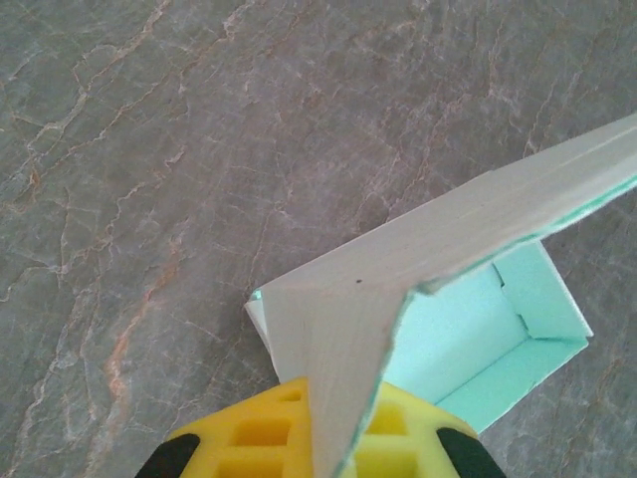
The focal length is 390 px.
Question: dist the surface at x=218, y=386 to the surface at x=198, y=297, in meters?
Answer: ~0.05 meters

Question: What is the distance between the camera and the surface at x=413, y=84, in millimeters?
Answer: ~261 millimeters

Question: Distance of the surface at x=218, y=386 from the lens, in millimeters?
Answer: ~211 millimeters

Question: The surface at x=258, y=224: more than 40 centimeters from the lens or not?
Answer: no

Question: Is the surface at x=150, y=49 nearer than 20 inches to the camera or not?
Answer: yes

